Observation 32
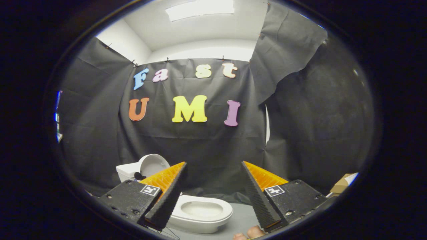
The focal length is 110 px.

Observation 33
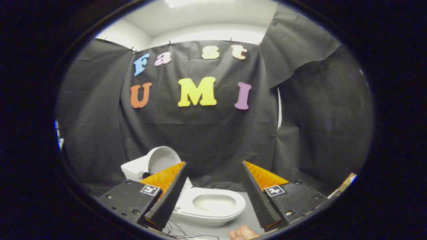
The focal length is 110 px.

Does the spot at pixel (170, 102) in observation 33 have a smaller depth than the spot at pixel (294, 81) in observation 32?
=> no
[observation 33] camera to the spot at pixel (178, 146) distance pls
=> 112.0 centimeters
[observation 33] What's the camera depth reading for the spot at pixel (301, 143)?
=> 54.7 centimeters
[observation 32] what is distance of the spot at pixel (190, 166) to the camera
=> 110.4 centimeters
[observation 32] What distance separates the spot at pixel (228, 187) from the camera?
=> 107.0 centimeters
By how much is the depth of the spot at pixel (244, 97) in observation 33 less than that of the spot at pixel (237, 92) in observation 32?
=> 15.5 centimeters
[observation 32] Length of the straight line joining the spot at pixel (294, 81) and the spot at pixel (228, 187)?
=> 136.8 centimeters
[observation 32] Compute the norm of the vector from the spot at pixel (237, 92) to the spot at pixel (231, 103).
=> 17.3 centimeters
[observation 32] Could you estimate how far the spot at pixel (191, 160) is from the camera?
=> 111.2 centimeters
